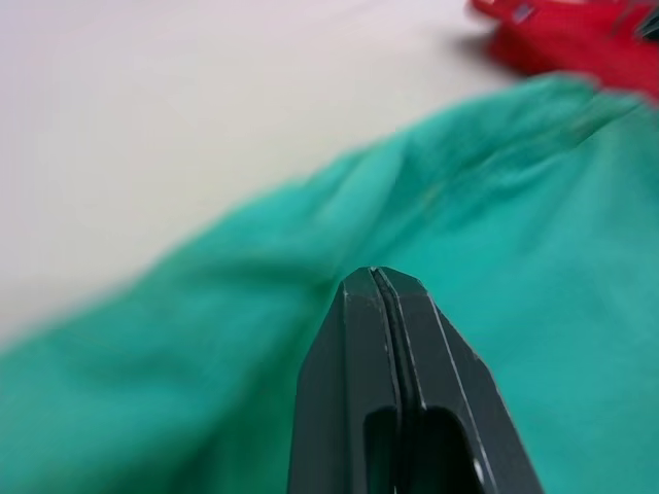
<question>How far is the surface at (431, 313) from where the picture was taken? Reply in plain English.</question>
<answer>Relative to the camera, the surface at (431, 313) sits at a depth of 7.0 cm.</answer>
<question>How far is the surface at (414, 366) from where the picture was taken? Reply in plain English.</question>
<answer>Relative to the camera, the surface at (414, 366) sits at a depth of 6.1 cm.</answer>
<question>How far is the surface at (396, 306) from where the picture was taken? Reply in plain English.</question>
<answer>Relative to the camera, the surface at (396, 306) sits at a depth of 7.1 cm.</answer>
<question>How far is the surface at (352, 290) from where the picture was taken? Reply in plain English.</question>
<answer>Relative to the camera, the surface at (352, 290) sits at a depth of 7.5 cm.</answer>
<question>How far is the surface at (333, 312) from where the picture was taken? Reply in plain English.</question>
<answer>Relative to the camera, the surface at (333, 312) sits at a depth of 7.3 cm.</answer>
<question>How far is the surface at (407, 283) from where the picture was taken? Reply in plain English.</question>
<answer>Relative to the camera, the surface at (407, 283) sits at a depth of 7.9 cm.</answer>
